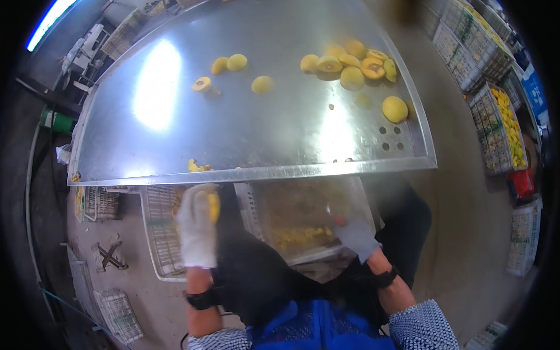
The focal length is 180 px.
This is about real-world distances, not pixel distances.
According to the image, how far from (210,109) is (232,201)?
0.281 m

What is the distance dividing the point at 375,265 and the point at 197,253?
0.338 m

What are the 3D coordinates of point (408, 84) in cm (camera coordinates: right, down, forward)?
(31.5, -22.0, 32.2)

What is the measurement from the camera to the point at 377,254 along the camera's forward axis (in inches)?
12.05

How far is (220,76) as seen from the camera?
0.506 meters

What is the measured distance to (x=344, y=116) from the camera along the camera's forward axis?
0.395 metres

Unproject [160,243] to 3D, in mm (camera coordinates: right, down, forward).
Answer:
(-544, 315, 654)

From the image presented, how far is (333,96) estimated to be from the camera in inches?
16.16

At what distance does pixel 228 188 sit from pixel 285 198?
26.0cm

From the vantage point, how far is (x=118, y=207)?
1040 millimetres

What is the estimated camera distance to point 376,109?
379mm

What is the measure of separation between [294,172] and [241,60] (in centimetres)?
40.3

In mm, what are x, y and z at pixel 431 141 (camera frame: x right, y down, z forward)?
(332, -73, 291)

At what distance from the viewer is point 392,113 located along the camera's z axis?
34.3 centimetres

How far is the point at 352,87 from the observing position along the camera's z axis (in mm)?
395

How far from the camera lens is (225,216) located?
493 millimetres
